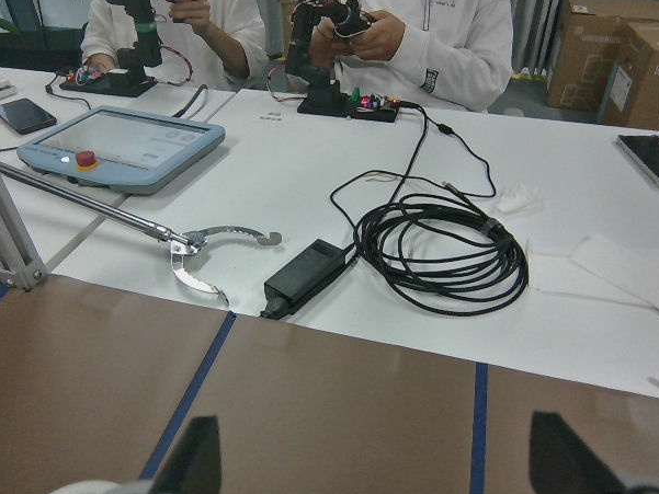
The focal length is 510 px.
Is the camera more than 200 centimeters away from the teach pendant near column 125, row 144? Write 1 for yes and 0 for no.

0

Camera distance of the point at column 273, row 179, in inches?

32.6

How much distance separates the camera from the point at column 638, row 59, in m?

2.145

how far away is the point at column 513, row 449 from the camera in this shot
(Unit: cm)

38.9

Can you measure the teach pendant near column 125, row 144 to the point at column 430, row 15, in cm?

76.8

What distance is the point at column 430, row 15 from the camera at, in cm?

119.7

